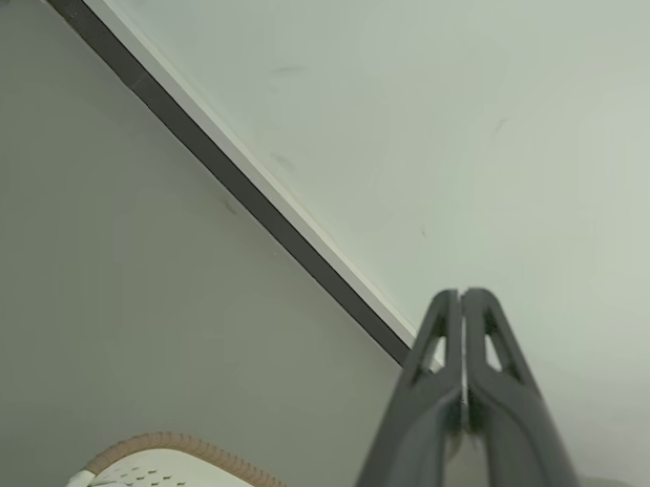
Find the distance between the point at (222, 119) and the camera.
I'd estimate 725 mm.
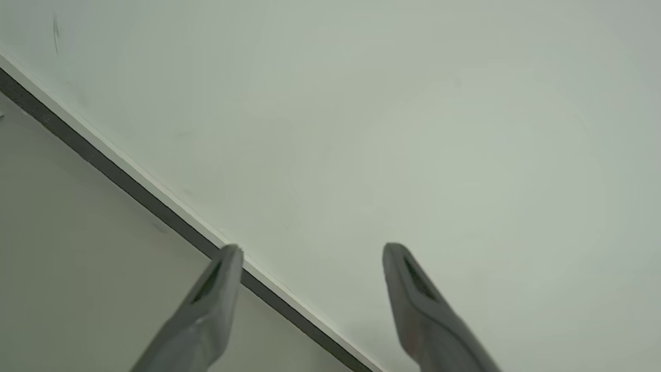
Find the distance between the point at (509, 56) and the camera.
I'd estimate 569 mm.
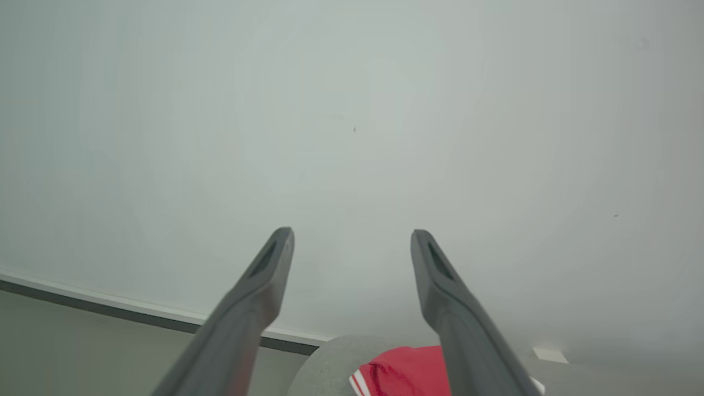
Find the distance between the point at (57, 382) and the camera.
I'd estimate 583 mm.
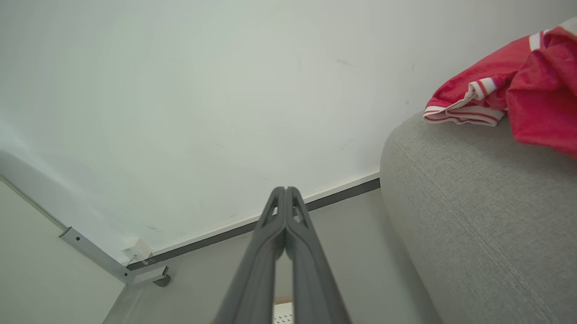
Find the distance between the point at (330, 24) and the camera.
I'd estimate 503 mm.
